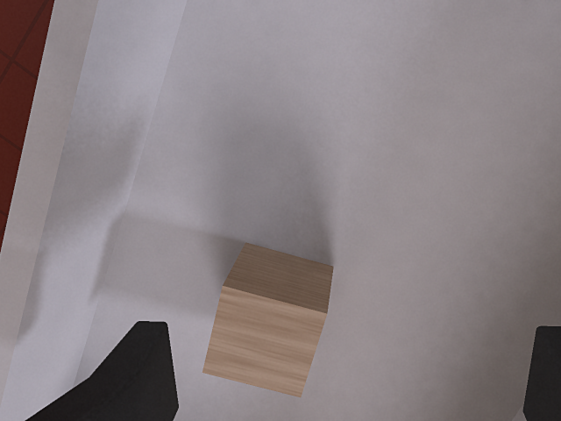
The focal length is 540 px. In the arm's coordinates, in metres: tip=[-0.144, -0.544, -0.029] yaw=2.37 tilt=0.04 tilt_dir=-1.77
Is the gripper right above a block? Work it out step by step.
Block: at (269, 320)
Spot straight below the gripper: (357, 251)
Gap right in the image ≈ -0.023 m
Gap up in the image ≈ -0.008 m
Image right, in the arm's axes = (cos(yaw), sin(yaw)) = (cos(2.37), sin(2.37)) = (-0.717, 0.697)
Image up, in the arm's axes = (-sin(yaw), cos(yaw)) = (-0.697, -0.717)
Move = gap right × image right + gap up × image up = -0.023 × (-0.717, 0.697) + (-0.008) × (-0.697, -0.717) = (0.022, -0.010) m
New position = tip + move = (-0.144, -0.544) + (0.022, -0.010) = (-0.122, -0.554) m
Length of the move = √(0.022² + (-0.010)²) = 0.024 m
Lined up (within 0.02 m)? 0.024 ≥ 0.02, so no
